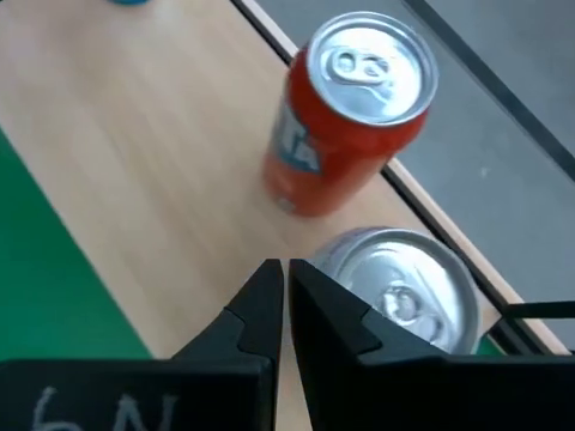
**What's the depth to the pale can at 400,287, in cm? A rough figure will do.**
Approx. 14 cm.

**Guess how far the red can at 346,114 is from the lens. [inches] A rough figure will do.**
Approx. 6 in.

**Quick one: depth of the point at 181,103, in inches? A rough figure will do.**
Approx. 11 in.

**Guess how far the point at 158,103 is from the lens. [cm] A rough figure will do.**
Approx. 27 cm.

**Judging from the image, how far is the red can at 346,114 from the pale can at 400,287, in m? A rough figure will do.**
Approx. 0.07 m.

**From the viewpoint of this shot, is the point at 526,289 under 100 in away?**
Yes.

